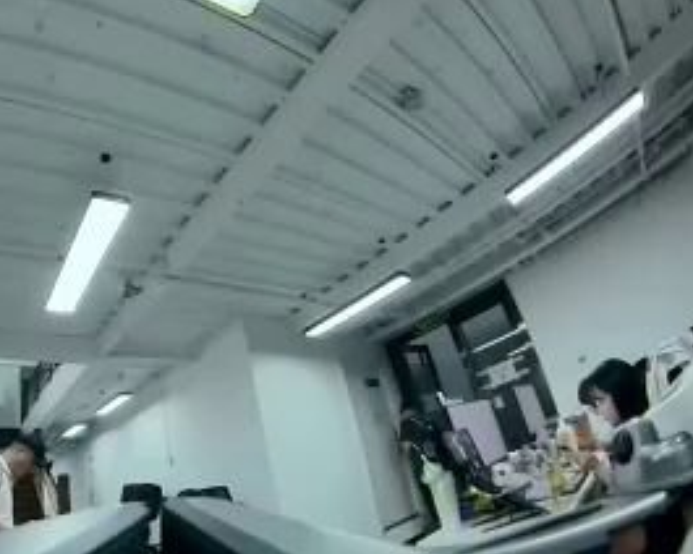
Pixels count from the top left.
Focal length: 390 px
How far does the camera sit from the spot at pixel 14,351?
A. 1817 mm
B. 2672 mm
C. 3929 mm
B.
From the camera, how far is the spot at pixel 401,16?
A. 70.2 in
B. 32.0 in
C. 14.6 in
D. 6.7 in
A.
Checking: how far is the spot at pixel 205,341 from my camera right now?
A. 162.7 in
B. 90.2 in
A.
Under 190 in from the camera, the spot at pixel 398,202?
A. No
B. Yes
B.
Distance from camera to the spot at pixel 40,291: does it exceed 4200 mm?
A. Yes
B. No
B.
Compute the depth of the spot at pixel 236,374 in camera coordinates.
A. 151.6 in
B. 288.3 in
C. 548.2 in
A.
